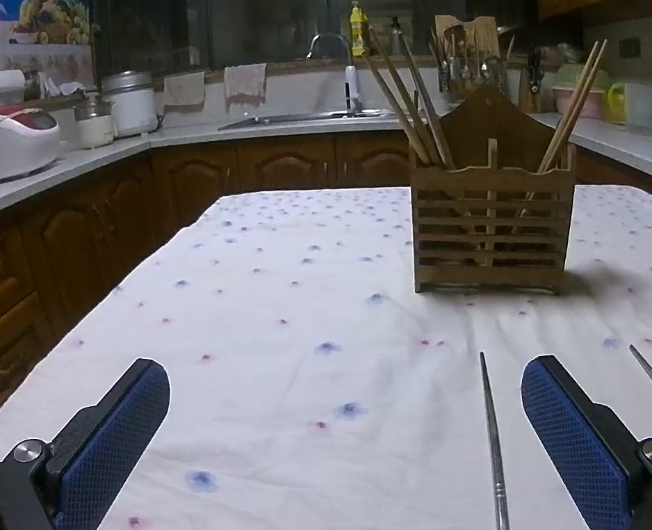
Input: Give the depth of the point at 273,59 relative to the camera. Measure in meters. Digits only.
Output: 1.95
Input: Give the depth of the point at 614,160 relative to the camera. Measure in meters. Digits only.
Output: 0.81
Input: Give the depth of the point at 609,426 relative to the camera. Measure in meters. Digits only.
Output: 0.07
